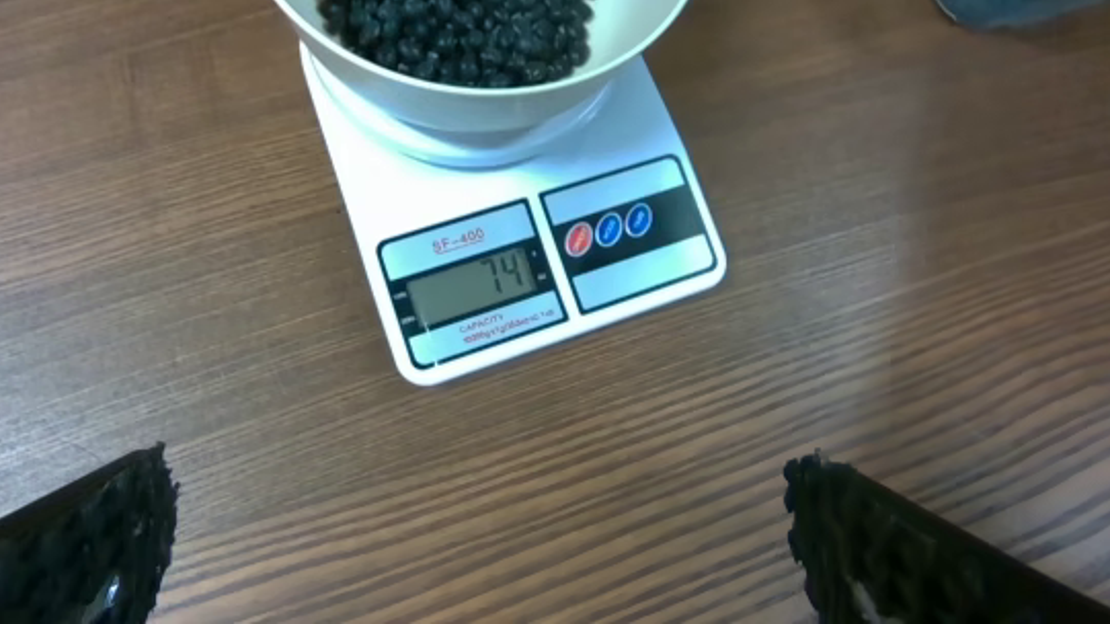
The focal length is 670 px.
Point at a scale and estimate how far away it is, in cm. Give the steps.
Position in the image: (526, 251)
Edges: (351, 220), (669, 118)
Span in the image = √((669 − 351)² + (220 − 118)²) = 334 px
True span ≈ 15.0 cm
Distance from the camera = focal length × true span / span in the image = 670 × 15.0 / 334 = 30.1 cm
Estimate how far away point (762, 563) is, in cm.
27.7
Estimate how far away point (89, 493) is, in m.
0.077
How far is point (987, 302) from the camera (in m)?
0.323
